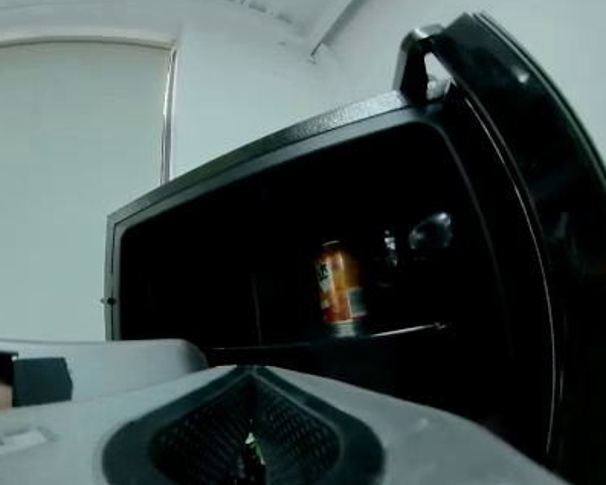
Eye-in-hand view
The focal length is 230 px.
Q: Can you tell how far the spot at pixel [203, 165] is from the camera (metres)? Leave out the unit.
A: 0.193
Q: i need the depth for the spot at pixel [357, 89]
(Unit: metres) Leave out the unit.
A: 1.352
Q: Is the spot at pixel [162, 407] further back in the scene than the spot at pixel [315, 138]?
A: no
